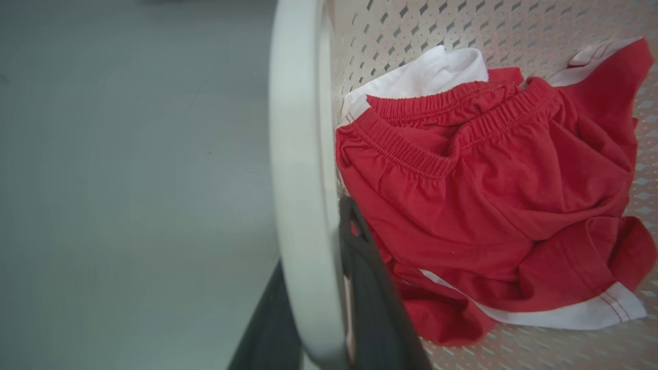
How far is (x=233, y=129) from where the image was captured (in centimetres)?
22.6

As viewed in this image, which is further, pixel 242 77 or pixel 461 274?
pixel 242 77

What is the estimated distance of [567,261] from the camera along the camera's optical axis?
16.6 centimetres

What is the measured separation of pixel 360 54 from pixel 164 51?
0.624ft

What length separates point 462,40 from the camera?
0.581 feet

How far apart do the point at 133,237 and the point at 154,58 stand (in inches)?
6.43

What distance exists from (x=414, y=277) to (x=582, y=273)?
0.376 ft

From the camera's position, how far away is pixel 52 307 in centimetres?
19.6

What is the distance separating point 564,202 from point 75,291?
37.4 centimetres

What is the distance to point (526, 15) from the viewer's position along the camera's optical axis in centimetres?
15.7

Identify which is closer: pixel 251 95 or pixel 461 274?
pixel 461 274

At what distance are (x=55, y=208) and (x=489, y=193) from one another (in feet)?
1.119

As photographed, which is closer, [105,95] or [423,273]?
[423,273]

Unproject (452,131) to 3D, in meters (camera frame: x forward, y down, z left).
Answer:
(0.173, -0.045, -0.086)

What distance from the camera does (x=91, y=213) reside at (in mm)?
206

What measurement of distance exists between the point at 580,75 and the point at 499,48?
0.241 feet

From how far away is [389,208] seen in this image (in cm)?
16.5

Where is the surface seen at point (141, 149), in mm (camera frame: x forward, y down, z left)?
(216, -42, 165)

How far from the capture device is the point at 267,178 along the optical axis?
220 mm

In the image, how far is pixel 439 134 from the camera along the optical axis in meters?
0.174

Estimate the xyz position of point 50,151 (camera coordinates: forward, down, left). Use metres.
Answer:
(0.208, -0.040, 0.246)
